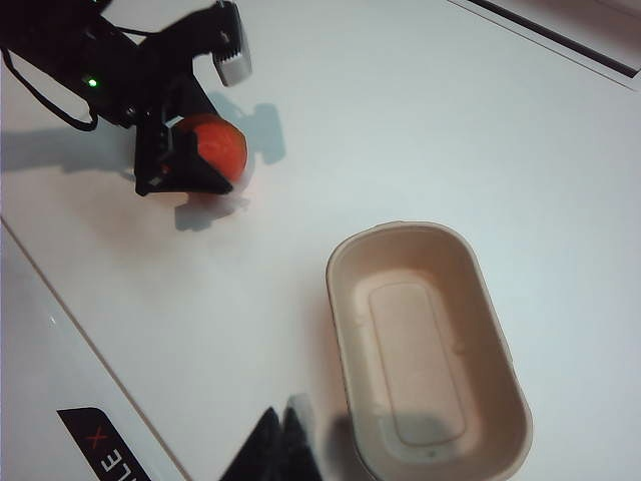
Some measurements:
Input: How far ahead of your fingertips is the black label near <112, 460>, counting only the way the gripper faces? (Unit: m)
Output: About 0.138 m.
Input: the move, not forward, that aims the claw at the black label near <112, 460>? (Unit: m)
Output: Left by 0.153 m, down by 0.236 m.
